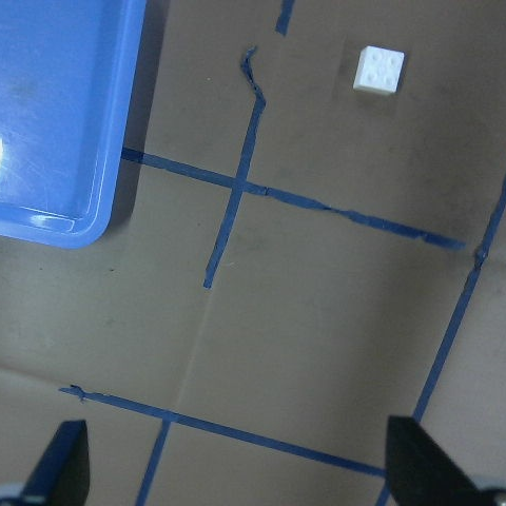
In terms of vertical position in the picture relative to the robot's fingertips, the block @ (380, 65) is further up.
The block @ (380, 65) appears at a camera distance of 407mm.
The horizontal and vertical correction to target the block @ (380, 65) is 138mm to the right and 185mm up.
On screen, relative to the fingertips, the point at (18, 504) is lower.
